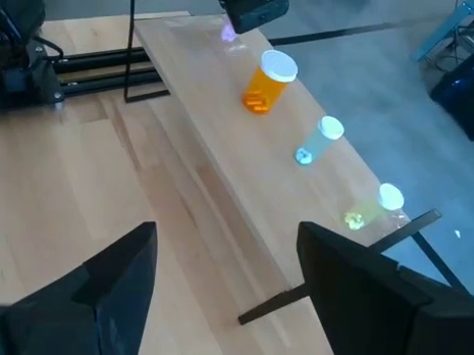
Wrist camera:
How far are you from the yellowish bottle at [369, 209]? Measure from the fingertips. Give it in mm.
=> It's 293mm.
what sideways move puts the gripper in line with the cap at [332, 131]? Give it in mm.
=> It comes to 141mm to the right.
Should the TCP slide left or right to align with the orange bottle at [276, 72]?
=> Pretty sure it's right.
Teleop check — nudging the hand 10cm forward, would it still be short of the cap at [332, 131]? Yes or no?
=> Yes.
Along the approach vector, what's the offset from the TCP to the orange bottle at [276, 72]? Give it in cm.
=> 29.5cm ahead.
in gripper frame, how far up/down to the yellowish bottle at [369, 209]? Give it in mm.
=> The gripper should go 93mm down.
